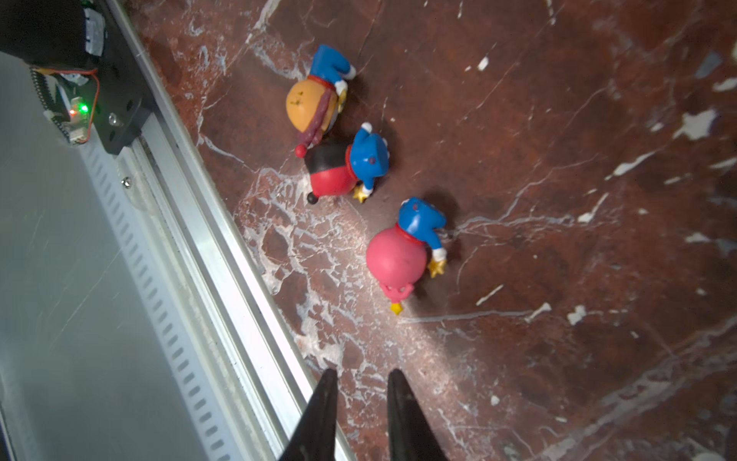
The z-distance from the camera to point x=382, y=126 is 14.7 cm.
The camera depth at point x=109, y=325 is 26.4 cm.
The range from the camera to point x=337, y=208 is 16.1 cm.
The estimated distance from point x=109, y=325 to point x=428, y=174 is 33.8 cm.
The 3D distance between point x=294, y=278 and point x=311, y=222 comes to 3.8 cm.
